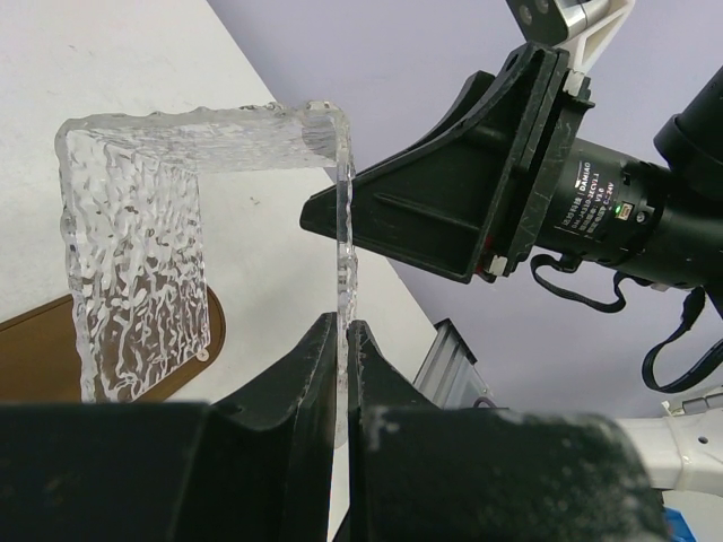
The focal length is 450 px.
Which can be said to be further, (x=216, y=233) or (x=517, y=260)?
(x=216, y=233)

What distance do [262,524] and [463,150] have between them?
6.73 inches

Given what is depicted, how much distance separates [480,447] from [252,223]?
1.671ft

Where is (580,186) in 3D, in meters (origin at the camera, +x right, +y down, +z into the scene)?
(0.100, -0.040, 0.199)

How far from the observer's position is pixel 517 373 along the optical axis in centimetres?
75.2

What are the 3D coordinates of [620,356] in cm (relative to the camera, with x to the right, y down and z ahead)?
(39.9, 12.3, 67.2)

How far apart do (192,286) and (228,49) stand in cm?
55.6

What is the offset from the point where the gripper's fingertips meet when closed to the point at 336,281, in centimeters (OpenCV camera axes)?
(-2.5, -1.0, 43.6)

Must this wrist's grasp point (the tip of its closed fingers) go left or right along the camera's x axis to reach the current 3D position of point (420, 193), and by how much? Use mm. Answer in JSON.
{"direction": "right", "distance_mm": 32}

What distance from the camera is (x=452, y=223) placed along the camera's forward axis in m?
0.194

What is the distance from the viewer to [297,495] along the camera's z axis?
5.9 cm

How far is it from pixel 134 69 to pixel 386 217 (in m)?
0.438

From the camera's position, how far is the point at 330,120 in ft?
0.411

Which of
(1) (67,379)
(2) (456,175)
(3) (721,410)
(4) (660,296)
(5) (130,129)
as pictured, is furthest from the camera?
(4) (660,296)

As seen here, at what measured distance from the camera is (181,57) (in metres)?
0.555

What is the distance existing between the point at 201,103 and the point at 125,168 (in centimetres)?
44.2

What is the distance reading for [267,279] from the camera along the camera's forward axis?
49.6 centimetres

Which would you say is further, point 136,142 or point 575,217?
point 575,217

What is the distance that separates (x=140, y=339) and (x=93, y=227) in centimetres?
4.9

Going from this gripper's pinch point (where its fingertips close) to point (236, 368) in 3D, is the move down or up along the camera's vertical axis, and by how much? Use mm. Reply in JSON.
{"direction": "down", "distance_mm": 70}

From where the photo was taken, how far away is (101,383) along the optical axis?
14.9 centimetres

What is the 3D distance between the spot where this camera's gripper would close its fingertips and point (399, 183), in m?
0.078

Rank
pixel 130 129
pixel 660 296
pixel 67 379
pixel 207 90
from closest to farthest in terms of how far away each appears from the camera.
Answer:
1. pixel 130 129
2. pixel 67 379
3. pixel 207 90
4. pixel 660 296

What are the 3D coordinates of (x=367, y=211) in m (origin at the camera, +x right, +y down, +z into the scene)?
(0.004, -0.029, 0.199)

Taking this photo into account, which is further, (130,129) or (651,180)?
(651,180)

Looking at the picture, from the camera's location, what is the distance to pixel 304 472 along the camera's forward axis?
0.061 m

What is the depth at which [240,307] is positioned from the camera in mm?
450
